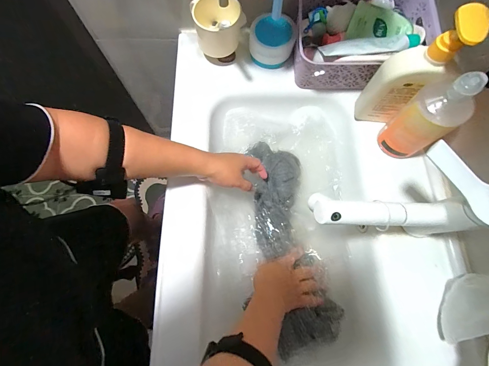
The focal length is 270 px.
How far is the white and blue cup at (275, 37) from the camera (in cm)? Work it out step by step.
Edges: (269, 13), (269, 69)
Physical size ≈ 11.1 cm
Apparent size = 69 − 13 = 56 px
Distance from the camera = focal length × physical size / apparent size = 270 × 11.1 / 56 = 53.5 cm
